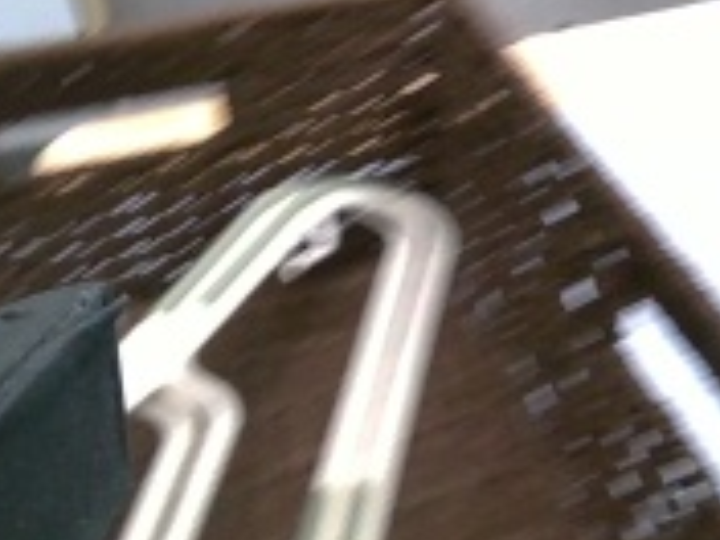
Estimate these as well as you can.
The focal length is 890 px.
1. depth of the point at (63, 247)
13.5 in
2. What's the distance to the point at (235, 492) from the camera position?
12.0 in
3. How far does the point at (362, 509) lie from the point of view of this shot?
11.8 in
